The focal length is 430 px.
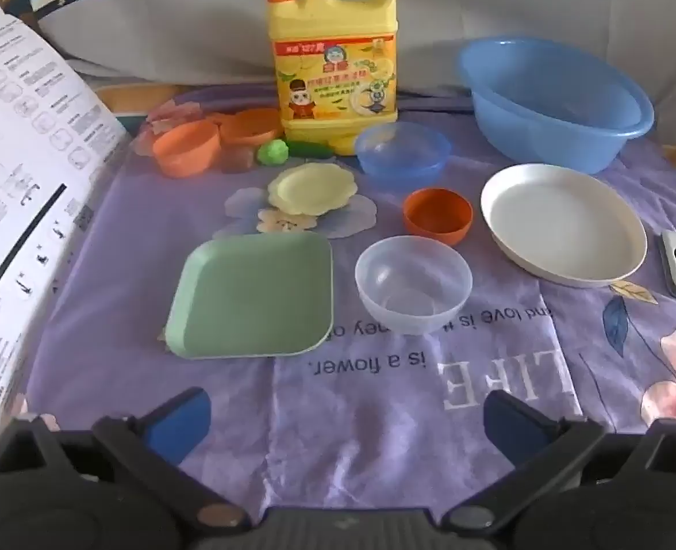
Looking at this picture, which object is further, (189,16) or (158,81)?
(158,81)

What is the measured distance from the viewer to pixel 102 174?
0.582 meters

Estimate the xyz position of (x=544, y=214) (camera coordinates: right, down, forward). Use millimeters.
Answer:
(228, -68, 429)

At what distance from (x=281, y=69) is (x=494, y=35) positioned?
1.130 feet

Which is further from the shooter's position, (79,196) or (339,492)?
(79,196)

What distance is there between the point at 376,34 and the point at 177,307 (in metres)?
0.364

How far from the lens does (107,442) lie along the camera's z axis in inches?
3.04

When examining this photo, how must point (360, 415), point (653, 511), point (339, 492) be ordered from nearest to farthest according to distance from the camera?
1. point (653, 511)
2. point (339, 492)
3. point (360, 415)

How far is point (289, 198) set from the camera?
1.537ft

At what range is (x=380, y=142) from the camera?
487mm

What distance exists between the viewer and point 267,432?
28.8 centimetres

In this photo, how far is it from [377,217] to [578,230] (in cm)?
22.1

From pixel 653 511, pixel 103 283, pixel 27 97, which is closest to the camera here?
pixel 653 511

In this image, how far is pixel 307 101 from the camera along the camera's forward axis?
497 millimetres

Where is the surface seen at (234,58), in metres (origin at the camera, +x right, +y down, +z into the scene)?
(-0.153, -0.321, 0.560)

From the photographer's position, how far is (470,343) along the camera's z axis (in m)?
0.327

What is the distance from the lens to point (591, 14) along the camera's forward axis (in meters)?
0.474

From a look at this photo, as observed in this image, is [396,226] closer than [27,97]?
Yes

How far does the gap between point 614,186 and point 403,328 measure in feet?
1.219

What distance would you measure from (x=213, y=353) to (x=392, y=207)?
0.240m

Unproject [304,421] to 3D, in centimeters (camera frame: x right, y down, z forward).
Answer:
(-2.4, 10.5, 29.3)

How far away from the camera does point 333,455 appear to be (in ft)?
0.894

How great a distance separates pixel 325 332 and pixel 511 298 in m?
0.166
